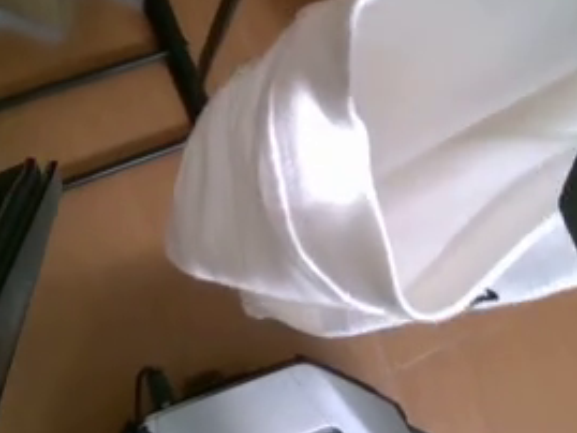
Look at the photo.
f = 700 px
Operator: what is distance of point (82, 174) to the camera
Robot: approximately 1134 mm
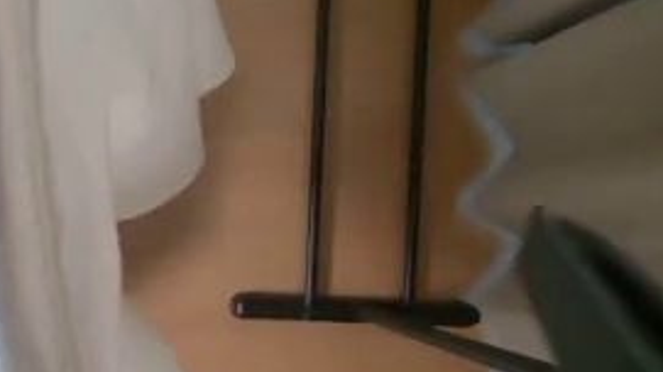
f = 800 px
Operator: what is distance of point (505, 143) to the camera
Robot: approximately 1331 mm
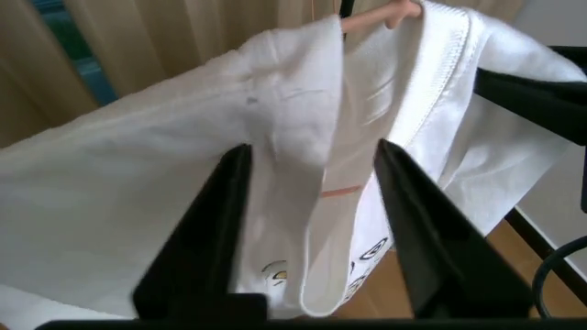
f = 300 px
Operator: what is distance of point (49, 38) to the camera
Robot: approximately 483 mm
